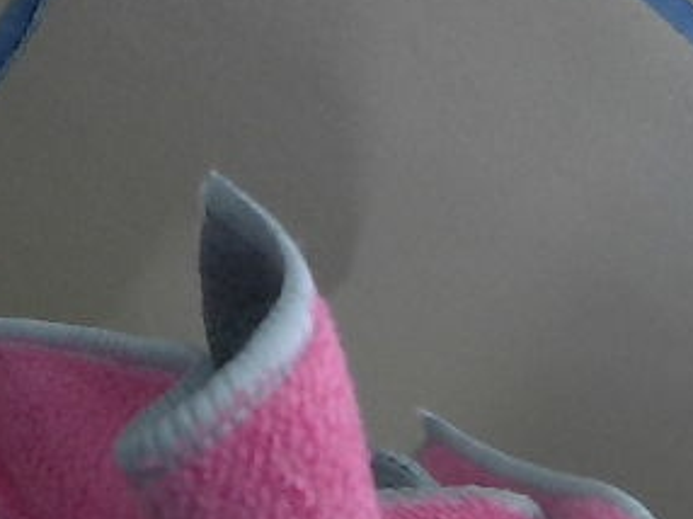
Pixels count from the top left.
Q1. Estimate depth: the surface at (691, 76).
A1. approximately 37.6 centimeters

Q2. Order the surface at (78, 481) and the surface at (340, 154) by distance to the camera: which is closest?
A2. the surface at (78, 481)

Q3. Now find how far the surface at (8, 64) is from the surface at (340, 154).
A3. approximately 10.0 centimeters

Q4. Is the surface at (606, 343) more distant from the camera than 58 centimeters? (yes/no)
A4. no

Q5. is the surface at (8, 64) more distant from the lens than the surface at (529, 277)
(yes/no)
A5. no

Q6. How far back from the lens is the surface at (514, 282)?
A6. approximately 37.2 centimeters

